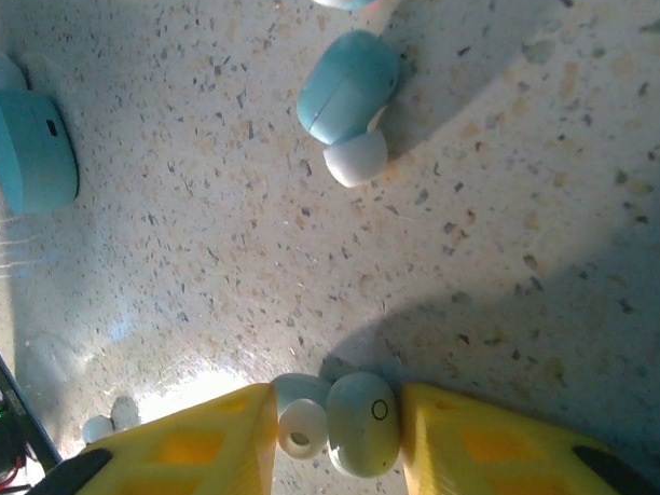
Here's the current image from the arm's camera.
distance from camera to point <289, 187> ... 10.5 centimetres
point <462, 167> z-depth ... 7.5 centimetres
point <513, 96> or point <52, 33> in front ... point <513, 96>
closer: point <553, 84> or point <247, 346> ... point <553, 84>
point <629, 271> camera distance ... 6.1 centimetres
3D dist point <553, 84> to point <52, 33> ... 21.4 centimetres
